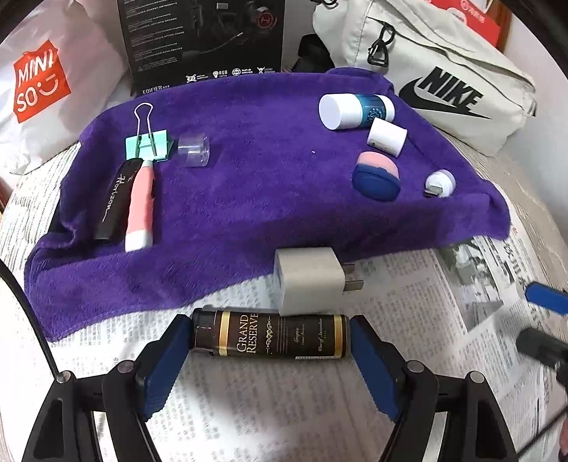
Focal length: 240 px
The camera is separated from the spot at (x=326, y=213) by 112 mm.
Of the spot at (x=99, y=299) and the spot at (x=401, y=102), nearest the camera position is the spot at (x=99, y=299).
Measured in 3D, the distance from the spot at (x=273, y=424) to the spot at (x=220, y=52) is 379 mm.
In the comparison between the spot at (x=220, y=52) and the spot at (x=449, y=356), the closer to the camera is the spot at (x=449, y=356).
